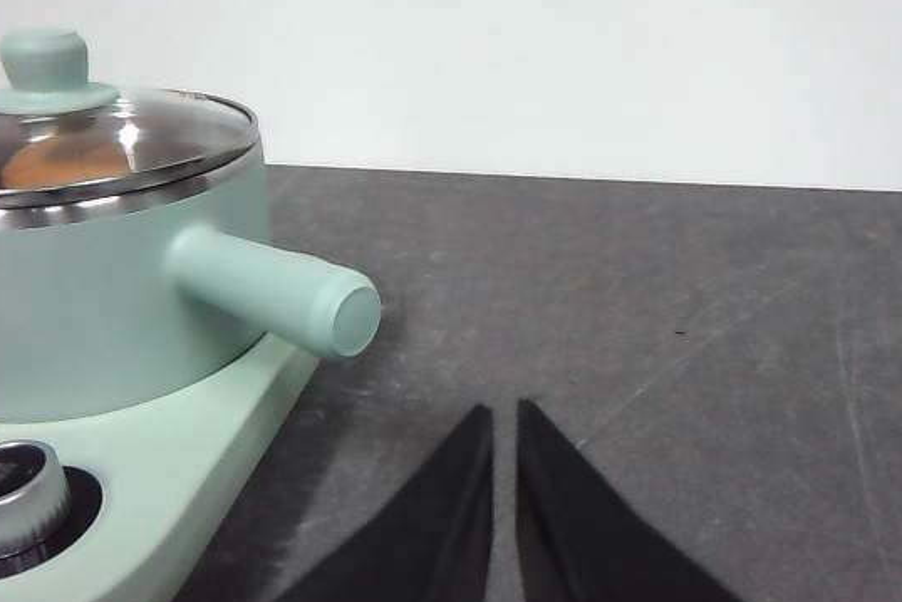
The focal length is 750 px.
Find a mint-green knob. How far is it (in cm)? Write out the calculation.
Pixel: (46, 61)
Endpoints: (51, 29), (51, 114)
Apparent size = 114 - 29 = 85 px
True size: about 3.5 cm
Depth = focal length * true size / apparent size = 750 * 3.5 / 85 = 30.9 cm
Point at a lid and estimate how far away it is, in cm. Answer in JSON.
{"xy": [57, 140], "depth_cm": 28.0}
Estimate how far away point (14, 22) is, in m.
0.720
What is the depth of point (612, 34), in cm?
67.9
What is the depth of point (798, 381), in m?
0.419
